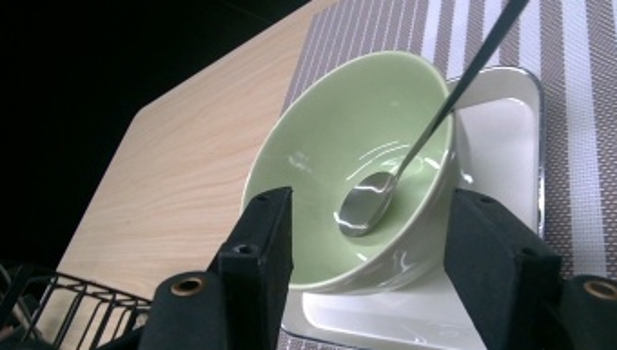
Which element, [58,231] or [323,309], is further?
[58,231]

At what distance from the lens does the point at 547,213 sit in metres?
0.168

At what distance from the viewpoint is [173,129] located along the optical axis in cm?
58.9

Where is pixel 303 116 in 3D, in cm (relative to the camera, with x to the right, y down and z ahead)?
(-0.2, -3.3, 22.8)

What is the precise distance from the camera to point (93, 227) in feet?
2.086

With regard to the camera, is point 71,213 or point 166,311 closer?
point 166,311

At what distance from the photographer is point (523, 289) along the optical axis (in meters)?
0.067

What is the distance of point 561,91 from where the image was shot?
19.2 centimetres

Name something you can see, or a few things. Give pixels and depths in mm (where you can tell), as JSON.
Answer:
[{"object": "pale green bowl", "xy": [329, 144], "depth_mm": 234}, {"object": "white square plate", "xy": [512, 135], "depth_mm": 196}, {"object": "black wire basket", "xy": [46, 305]}, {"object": "metal spoon", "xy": [420, 144]}]

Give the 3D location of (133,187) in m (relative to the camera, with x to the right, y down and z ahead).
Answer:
(-0.254, 0.019, 0.588)

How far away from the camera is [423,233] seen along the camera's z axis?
0.144m

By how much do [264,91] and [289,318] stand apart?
10.75 inches

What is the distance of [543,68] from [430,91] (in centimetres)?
8.3

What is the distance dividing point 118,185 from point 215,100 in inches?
9.59

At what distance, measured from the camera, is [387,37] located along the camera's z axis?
0.321 metres

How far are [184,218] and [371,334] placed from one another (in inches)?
10.97

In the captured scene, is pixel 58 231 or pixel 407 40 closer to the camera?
pixel 407 40

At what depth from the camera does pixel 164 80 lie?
1.487 meters
